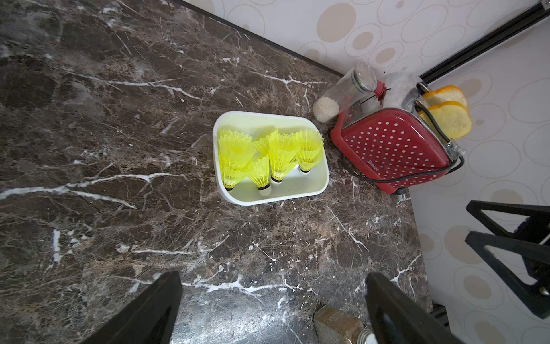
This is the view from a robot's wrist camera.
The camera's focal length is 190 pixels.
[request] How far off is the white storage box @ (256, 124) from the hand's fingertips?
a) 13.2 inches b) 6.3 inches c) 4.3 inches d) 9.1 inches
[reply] a
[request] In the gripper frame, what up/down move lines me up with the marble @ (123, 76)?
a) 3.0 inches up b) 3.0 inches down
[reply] a
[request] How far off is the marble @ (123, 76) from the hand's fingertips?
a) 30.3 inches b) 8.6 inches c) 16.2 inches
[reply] c
